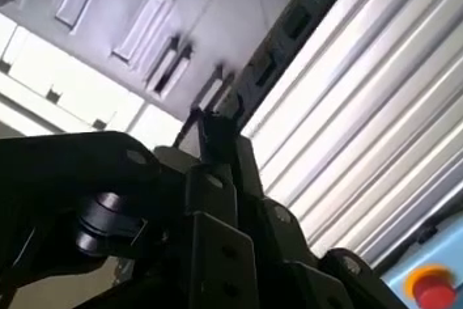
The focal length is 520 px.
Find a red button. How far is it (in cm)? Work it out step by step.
Pixel: (434, 295)
Opposite edges: (416, 302), (450, 285)
Size in the image = sqrt((450 - 416)^2 + (302 - 285)^2) = 38 px
Physical size ≈ 2.7 cm
Depth = focal length * physical size / size in the image = 520 * 2.7 / 38 = 36.9 cm
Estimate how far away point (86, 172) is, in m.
0.098
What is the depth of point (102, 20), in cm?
34.1
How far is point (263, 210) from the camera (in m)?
0.123
